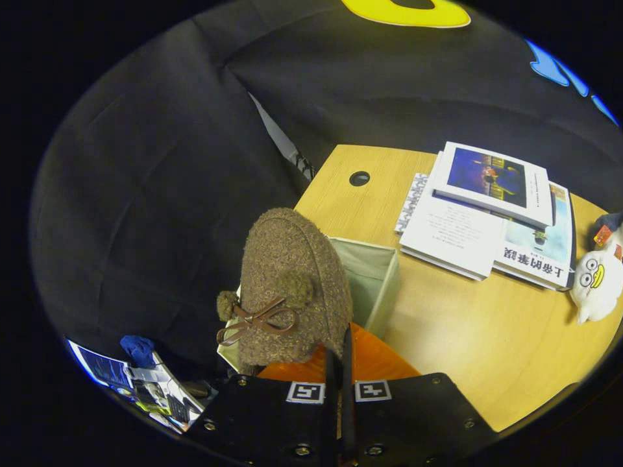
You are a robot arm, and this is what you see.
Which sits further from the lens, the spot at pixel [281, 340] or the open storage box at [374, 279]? the open storage box at [374, 279]
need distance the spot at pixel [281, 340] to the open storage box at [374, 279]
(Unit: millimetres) 311 mm
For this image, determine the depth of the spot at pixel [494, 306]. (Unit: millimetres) 255 mm
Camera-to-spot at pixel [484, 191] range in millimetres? 270 mm
